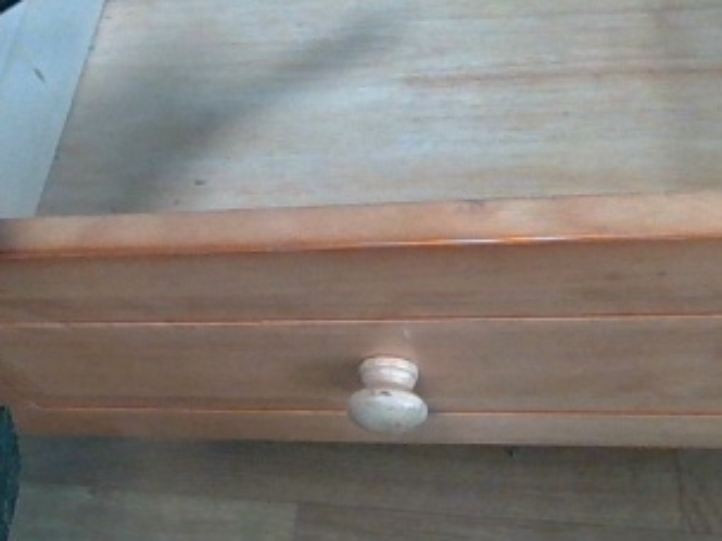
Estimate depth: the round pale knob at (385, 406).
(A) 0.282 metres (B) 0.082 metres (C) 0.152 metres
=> (A)
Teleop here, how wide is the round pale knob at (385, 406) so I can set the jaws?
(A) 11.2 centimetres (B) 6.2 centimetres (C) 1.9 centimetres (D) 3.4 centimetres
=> (C)
